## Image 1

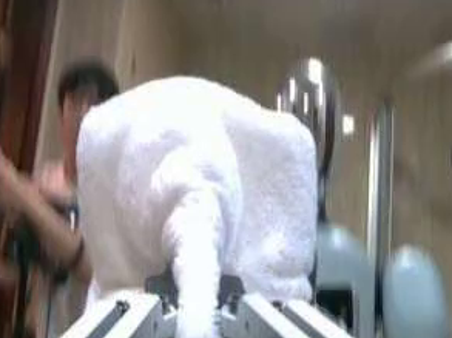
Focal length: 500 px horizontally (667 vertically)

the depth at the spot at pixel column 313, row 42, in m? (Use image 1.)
2.73 meters
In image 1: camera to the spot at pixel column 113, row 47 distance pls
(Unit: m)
1.90 meters
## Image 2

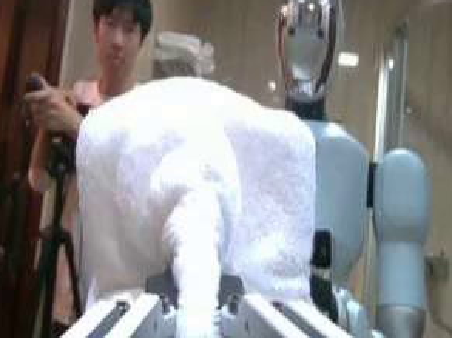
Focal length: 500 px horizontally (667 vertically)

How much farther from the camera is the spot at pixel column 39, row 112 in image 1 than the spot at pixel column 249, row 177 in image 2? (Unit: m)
1.63 meters
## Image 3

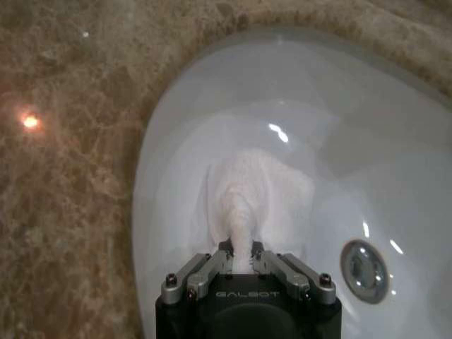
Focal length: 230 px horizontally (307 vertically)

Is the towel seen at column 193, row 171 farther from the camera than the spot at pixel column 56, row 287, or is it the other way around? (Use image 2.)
the spot at pixel column 56, row 287
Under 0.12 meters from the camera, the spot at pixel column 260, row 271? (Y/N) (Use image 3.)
N
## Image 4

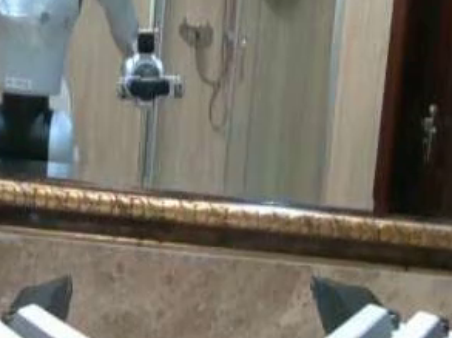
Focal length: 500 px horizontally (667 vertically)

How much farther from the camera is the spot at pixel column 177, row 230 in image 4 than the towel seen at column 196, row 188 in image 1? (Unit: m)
0.42 meters
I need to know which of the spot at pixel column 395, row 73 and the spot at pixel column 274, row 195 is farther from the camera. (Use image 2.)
the spot at pixel column 395, row 73
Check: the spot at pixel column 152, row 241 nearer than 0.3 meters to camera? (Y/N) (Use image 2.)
Y
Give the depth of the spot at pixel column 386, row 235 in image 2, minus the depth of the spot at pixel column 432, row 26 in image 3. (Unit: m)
0.72 meters
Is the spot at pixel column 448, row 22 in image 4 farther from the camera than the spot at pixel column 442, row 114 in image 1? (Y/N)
N
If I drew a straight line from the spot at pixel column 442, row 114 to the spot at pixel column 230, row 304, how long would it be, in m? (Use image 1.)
2.46 meters
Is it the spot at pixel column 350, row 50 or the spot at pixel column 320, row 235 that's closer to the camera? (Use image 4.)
the spot at pixel column 320, row 235
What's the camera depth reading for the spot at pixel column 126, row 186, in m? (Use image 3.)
0.14 meters
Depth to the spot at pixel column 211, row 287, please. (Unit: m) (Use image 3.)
0.13 meters
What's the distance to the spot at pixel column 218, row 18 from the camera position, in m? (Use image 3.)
0.21 meters
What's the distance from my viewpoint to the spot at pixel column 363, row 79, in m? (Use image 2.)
2.60 meters
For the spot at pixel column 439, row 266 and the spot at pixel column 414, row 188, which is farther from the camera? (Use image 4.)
the spot at pixel column 414, row 188
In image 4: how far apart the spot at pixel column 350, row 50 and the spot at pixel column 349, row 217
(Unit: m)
1.61 meters
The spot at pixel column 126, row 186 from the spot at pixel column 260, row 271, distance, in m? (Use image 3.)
0.10 meters
